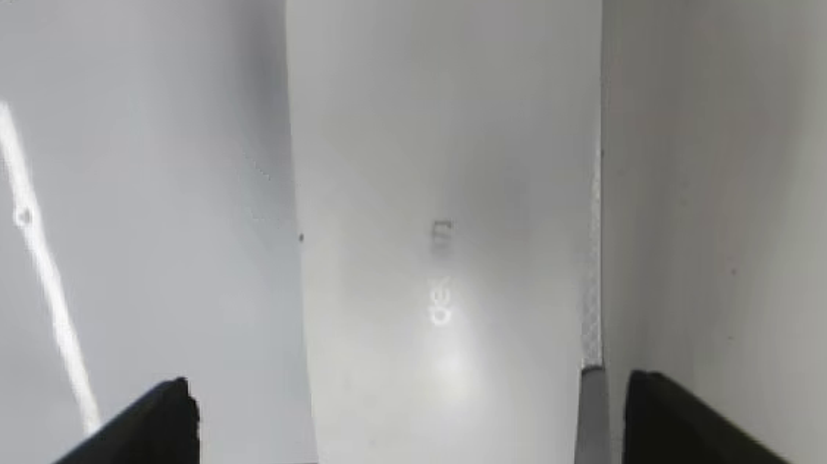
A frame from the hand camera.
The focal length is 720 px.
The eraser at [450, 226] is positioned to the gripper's right.
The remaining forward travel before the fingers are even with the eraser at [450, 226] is 45 millimeters.
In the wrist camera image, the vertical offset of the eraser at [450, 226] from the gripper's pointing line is 18 millimeters up.
